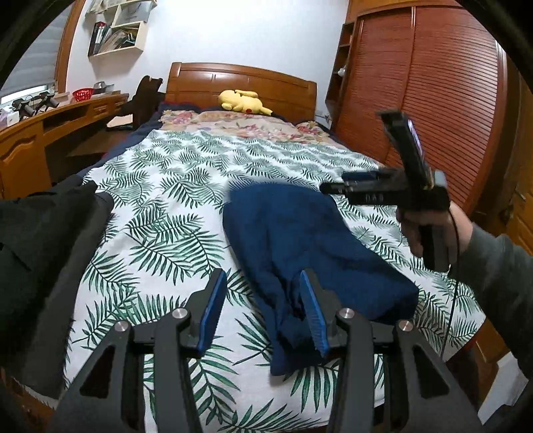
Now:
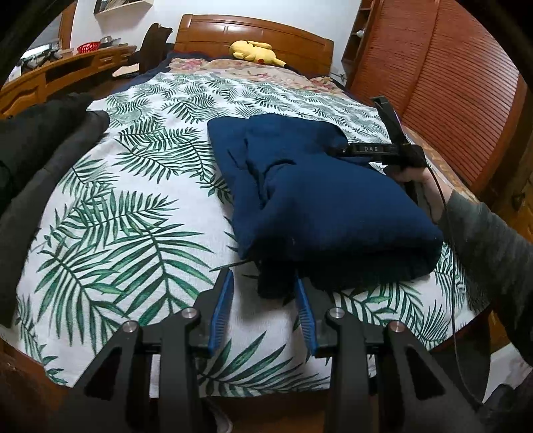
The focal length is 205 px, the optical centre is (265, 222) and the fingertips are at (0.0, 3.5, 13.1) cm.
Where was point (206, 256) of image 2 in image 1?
[228, 354]
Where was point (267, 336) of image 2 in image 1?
[274, 400]
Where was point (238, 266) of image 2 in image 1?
[253, 358]
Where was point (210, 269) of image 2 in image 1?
[233, 364]
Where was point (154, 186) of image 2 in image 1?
[172, 287]
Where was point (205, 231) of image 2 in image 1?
[223, 334]
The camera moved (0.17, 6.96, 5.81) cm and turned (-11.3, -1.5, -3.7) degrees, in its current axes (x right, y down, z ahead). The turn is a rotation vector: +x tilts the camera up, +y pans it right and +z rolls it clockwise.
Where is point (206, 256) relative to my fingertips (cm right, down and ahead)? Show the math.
Same point in image 1: (228, 354)
Lens distortion: too large to triangulate
Depth by eye ≈ 13.5 cm
Right of the camera ≈ -4.0 cm
Down from the camera ≈ 2.4 cm
From the fingertips = (right, down, depth) - fingertips = (-4.0, 2.4, 13.5) - (0.0, 3.5, 13.1) = (-4.0, -1.1, 0.4) cm
Is that point where the fingertips would close? maybe
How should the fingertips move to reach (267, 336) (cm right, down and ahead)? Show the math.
Same point in image 1: (274, 400)
Lens distortion: too large to triangulate
Depth by eye ≈ 11.1 cm
Right of the camera ≈ 0.1 cm
Down from the camera ≈ 7.0 cm
From the fingertips = (right, down, depth) - fingertips = (0.1, 7.0, 11.1) - (0.0, 3.5, 13.1) = (0.1, 3.5, -2.0) cm
Is that point where the fingertips would close? no
